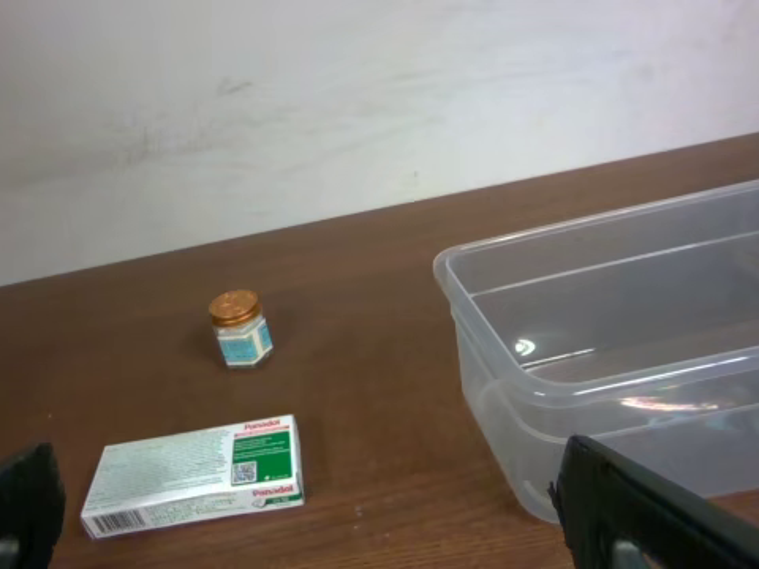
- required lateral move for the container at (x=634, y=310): Right.
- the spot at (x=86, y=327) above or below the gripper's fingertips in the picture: Above.
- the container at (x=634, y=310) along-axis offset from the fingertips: 21.2 cm.
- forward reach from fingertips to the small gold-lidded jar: 26.6 cm.
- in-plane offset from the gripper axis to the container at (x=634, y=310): 20.2 cm right, 8.3 cm down.
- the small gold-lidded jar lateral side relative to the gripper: Left.
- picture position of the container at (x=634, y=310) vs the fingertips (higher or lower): Higher.
